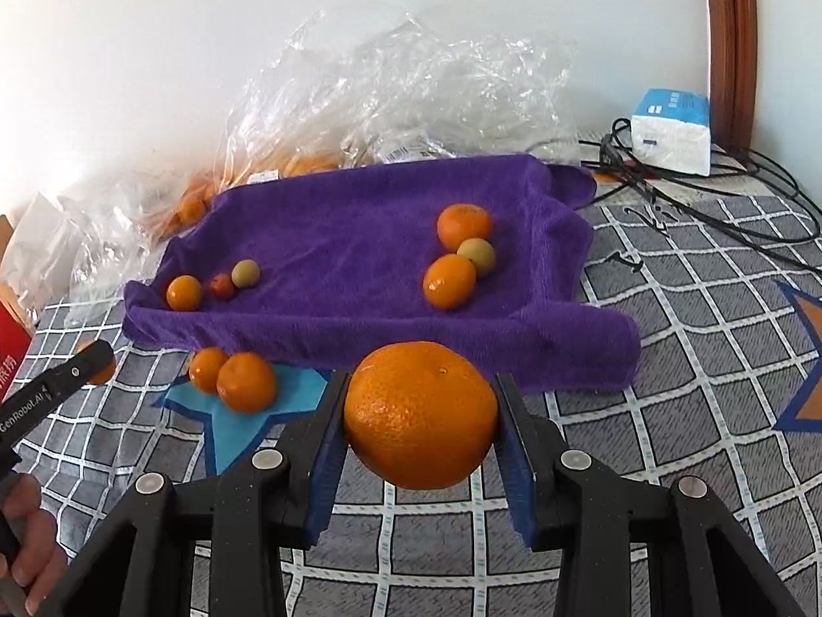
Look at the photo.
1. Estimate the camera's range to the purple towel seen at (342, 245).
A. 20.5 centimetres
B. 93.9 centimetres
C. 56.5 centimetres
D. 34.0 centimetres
D
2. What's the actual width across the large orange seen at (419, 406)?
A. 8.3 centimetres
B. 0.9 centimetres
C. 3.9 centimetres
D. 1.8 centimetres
C
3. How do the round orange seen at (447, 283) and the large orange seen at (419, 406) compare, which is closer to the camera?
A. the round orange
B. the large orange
B
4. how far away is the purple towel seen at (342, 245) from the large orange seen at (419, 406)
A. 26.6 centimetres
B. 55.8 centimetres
A
